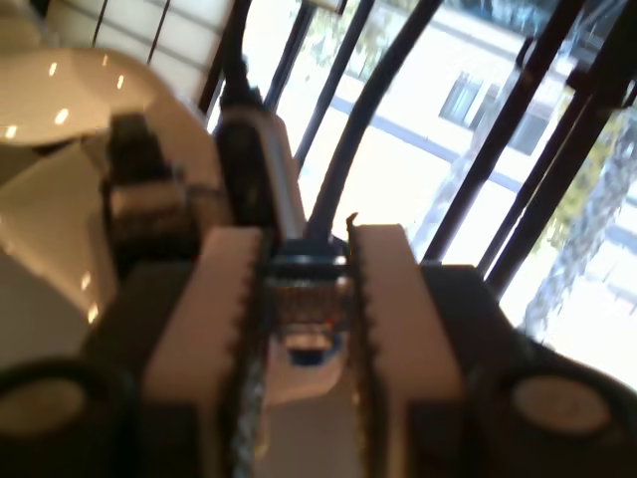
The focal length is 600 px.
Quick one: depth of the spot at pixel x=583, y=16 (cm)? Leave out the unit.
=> 269.8
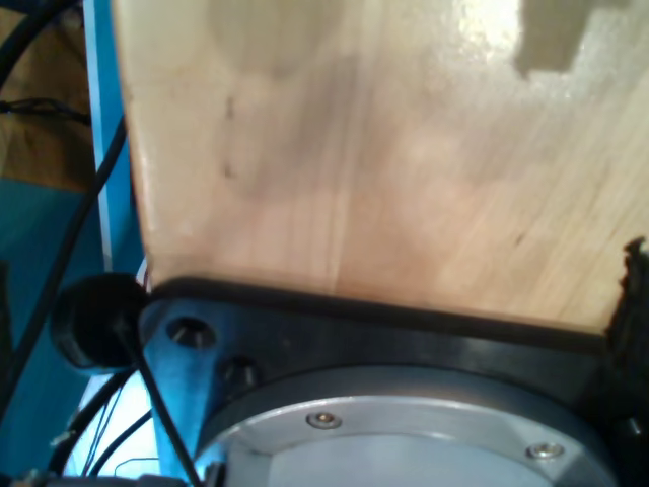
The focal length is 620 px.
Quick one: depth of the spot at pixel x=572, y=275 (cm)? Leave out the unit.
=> 13.2
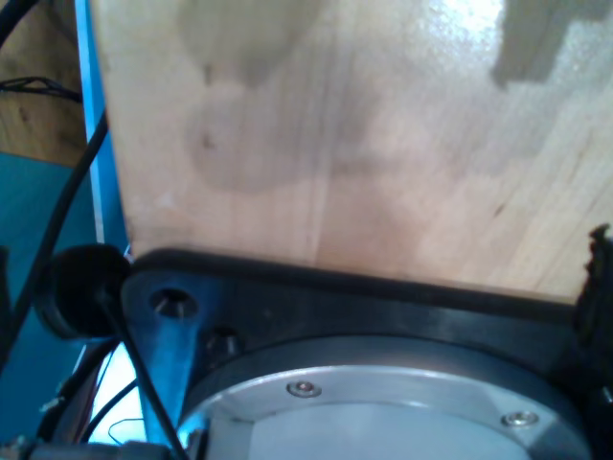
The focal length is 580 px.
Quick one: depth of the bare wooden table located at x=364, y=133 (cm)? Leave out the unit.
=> 10.9
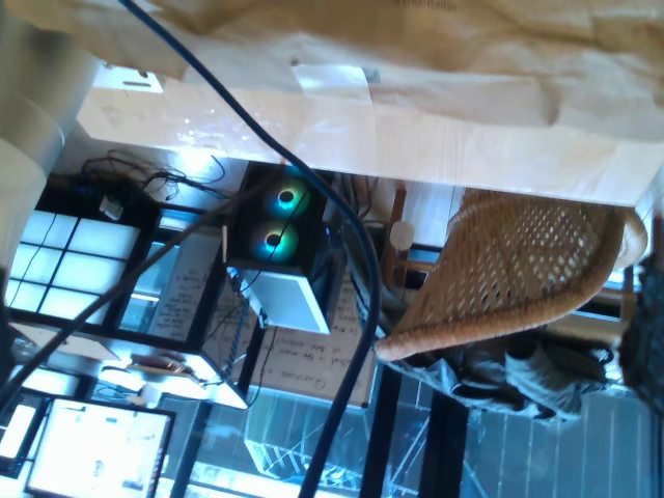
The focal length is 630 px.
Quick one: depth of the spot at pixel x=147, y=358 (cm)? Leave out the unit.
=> 180.2
